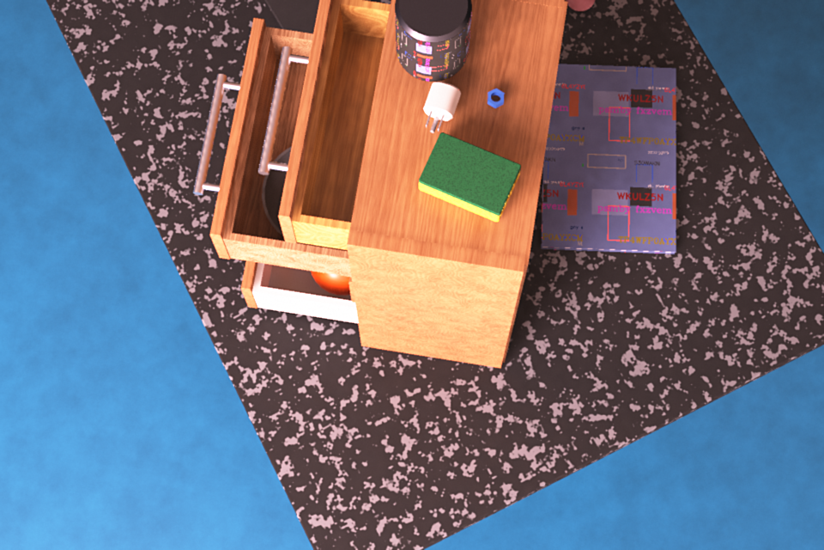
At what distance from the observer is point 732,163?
216.8 centimetres

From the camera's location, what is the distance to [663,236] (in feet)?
7.00

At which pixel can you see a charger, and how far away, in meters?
(441,103), 1.671 meters

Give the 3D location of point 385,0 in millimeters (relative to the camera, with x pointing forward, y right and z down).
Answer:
(2228, -35, -364)

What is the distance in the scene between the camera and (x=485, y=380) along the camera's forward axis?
209.5 cm

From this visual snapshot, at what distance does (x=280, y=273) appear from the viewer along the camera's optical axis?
211.3cm

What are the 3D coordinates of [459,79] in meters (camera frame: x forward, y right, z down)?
(1.705, 0.048, -0.198)

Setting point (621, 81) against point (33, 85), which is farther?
point (33, 85)

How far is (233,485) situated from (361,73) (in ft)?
3.72

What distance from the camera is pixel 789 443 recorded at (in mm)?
2792

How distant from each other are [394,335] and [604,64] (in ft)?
1.57

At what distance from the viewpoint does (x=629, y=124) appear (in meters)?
2.17

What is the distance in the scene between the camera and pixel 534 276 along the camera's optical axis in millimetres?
2130

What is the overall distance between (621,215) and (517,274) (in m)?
0.51

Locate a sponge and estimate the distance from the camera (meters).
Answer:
(469,176), 1.650 meters

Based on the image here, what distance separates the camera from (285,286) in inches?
83.00

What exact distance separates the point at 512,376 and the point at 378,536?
10.18 inches

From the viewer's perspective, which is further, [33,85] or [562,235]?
[33,85]

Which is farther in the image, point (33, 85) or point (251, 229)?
point (33, 85)
